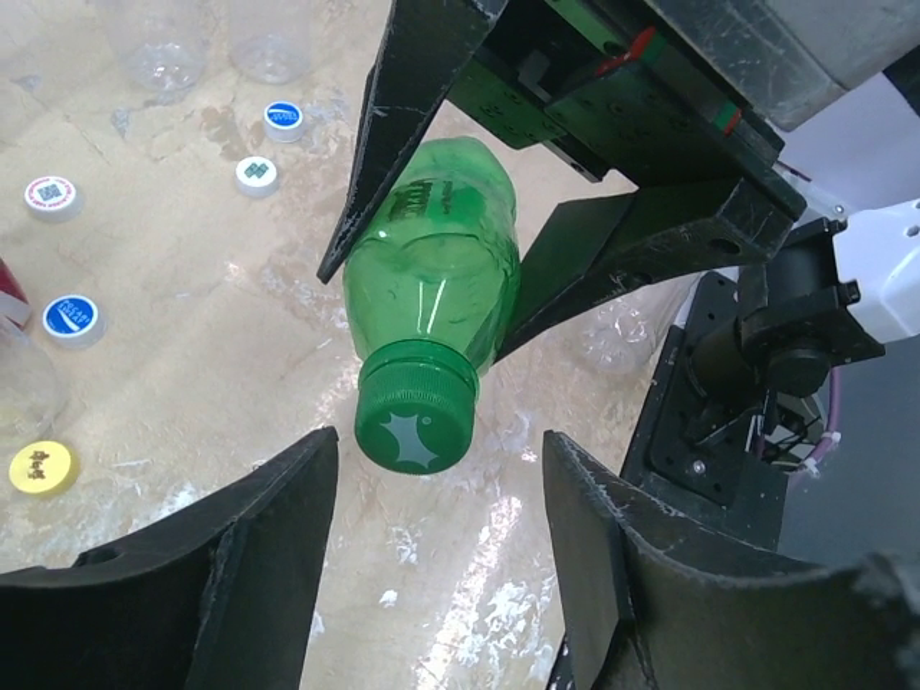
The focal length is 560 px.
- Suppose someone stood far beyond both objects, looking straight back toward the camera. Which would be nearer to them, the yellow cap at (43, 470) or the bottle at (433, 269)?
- the yellow cap
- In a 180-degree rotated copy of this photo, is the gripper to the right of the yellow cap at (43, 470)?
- no
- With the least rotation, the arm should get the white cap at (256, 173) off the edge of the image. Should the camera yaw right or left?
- right
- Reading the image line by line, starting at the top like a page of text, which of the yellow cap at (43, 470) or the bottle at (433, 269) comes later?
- the yellow cap
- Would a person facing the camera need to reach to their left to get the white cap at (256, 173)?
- no
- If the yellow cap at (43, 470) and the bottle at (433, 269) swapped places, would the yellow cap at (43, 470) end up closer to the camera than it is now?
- yes
